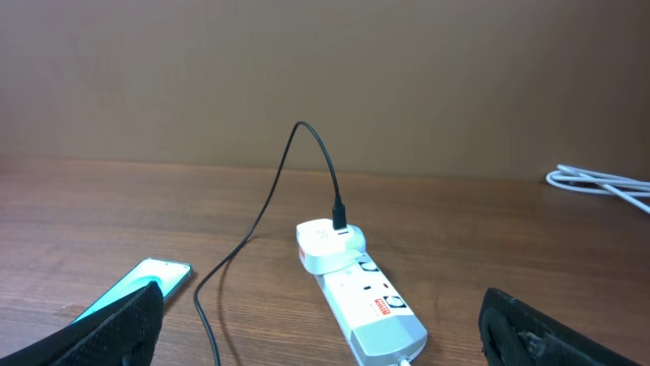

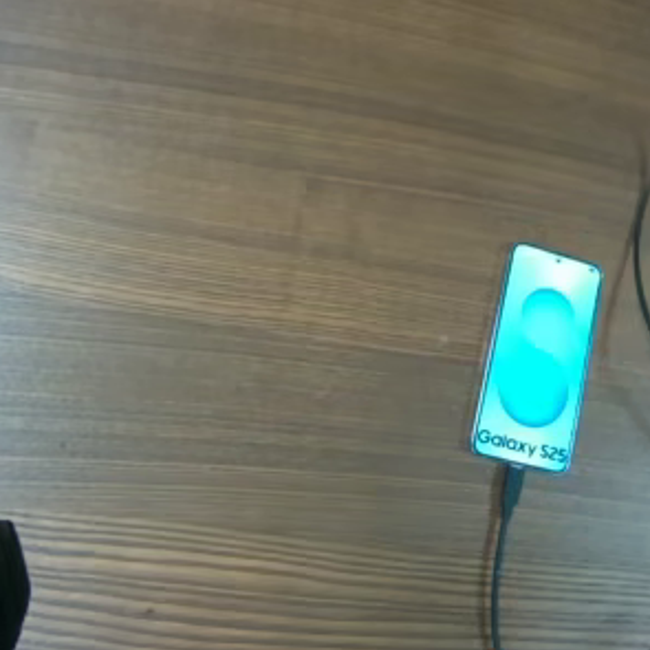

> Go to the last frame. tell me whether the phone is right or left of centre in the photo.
right
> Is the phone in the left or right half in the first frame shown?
left
